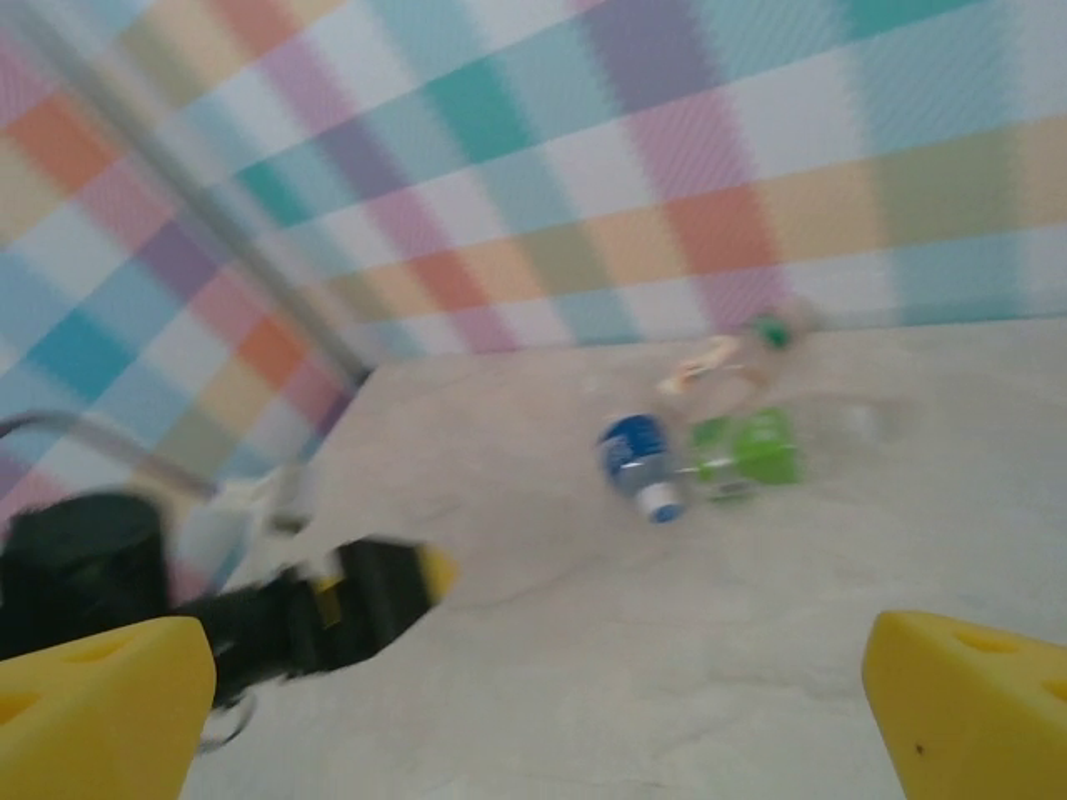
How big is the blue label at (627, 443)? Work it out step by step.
Physical size ~ 5.7 cm
Edge pixels: (602, 457), (659, 427)
Size in pixels = sqrt((659 - 602)**2 + (457 - 427)**2) = 64 px
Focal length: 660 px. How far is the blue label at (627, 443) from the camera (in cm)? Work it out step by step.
Distance from the camera = focal length * physical size / size in pixels = 660 * 5.7 / 64 = 58.8 cm
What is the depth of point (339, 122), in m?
0.677
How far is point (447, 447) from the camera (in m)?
0.792
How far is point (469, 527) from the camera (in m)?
0.681
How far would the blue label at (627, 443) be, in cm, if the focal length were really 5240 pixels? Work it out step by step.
Distance from the camera = focal length * physical size / size in pixels = 5240 * 5.7 / 64 = 466.7 cm
